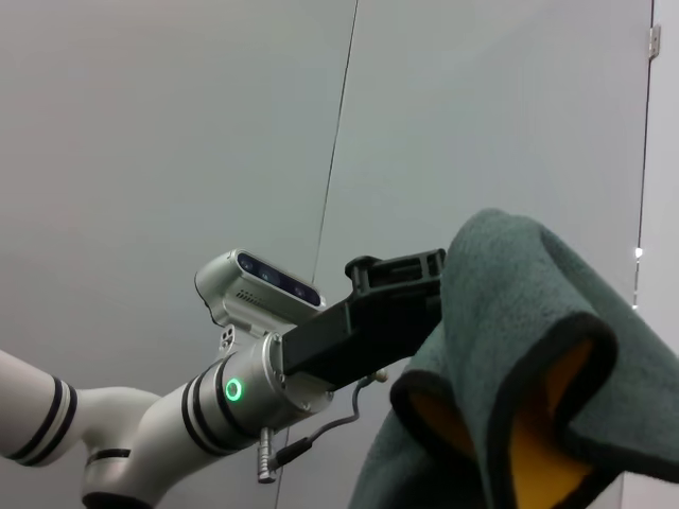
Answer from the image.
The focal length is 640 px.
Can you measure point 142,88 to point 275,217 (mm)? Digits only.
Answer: 195
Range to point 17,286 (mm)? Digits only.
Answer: 625
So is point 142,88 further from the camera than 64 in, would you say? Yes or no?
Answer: no
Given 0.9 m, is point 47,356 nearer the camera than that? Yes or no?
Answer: yes
